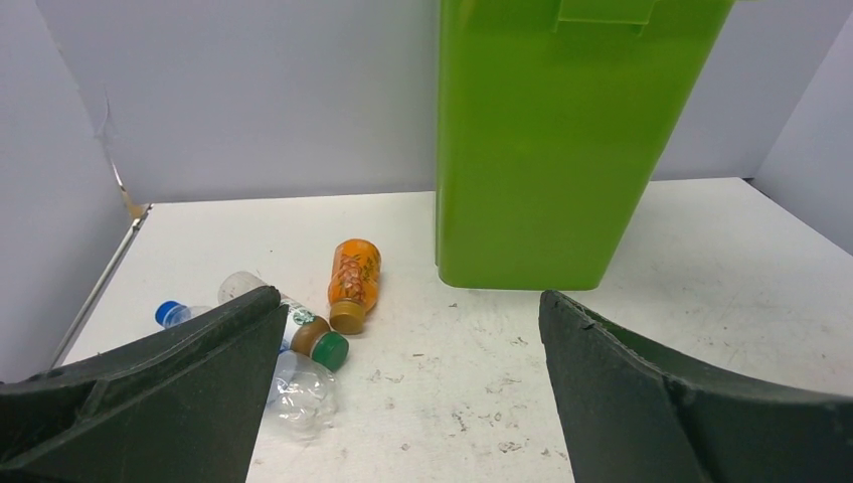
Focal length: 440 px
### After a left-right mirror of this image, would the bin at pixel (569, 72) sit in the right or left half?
left

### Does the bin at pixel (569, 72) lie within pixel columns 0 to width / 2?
no

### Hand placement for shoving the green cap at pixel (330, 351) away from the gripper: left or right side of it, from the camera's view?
right

